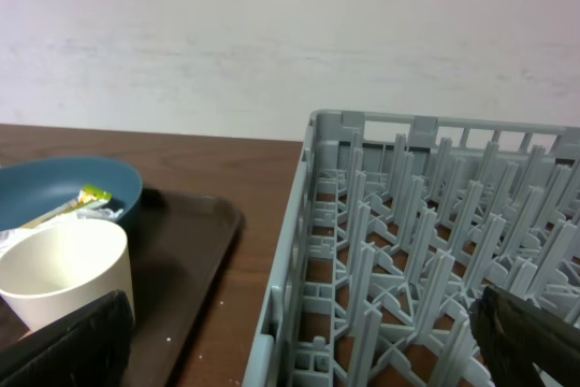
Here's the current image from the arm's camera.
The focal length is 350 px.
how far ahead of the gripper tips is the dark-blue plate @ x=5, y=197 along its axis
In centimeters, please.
28 cm
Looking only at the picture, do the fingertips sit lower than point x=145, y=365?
no
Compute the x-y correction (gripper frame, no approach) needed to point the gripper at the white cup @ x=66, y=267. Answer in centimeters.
left: 17 cm, down: 8 cm
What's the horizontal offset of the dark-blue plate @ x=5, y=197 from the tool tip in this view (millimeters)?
left: 329 mm
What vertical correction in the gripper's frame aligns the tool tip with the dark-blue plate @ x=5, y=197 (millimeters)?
down: 95 mm
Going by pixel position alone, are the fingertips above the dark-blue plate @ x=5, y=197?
no
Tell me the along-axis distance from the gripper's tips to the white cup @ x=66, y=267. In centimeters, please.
14 cm
